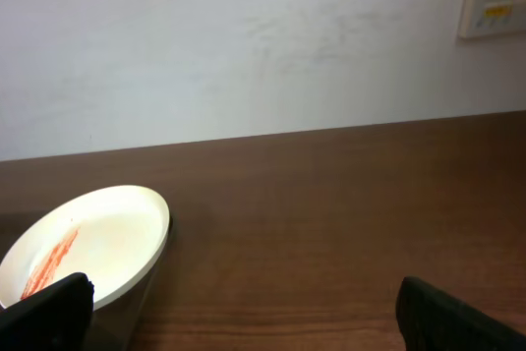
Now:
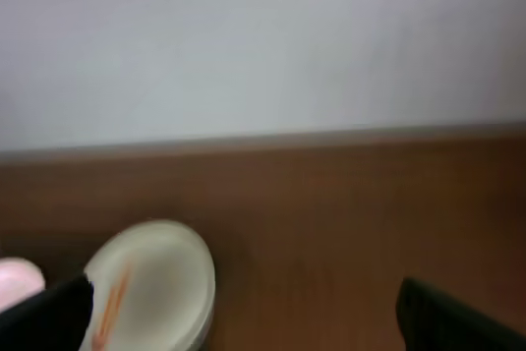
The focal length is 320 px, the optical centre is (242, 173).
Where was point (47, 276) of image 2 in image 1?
out of view
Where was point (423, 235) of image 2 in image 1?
[380, 183]
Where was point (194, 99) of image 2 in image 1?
[161, 91]
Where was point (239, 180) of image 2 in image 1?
[203, 163]
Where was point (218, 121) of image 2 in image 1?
[184, 114]
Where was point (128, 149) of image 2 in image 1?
[94, 149]
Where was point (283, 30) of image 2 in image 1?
[240, 21]
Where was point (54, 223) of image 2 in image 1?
[4, 208]
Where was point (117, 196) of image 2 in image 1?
[77, 183]
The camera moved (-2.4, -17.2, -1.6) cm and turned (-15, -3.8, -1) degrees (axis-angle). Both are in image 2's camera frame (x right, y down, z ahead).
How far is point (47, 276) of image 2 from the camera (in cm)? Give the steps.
In image 1: out of view, so can't triangulate
Estimated depth ≈ 46.5 cm
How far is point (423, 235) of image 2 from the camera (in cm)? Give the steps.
In image 1: (380, 183)
Lens distortion: small
Corrected for the turn = (380, 183) rotated by (15, 3.8, 1) degrees = (411, 100)
Disparity in y = 100 - 235 = -135 px
Pixels from centre = 100 - 173 = -73 px
Depth = (focal length · move down - pixels from centre · move ahead) / disparity = (320 · (-17.2) - (-73) · (-1.6)) / (-135) = (-5504 - 116.8) / (-135) = -5620.8 / (-135) = 41.6 cm
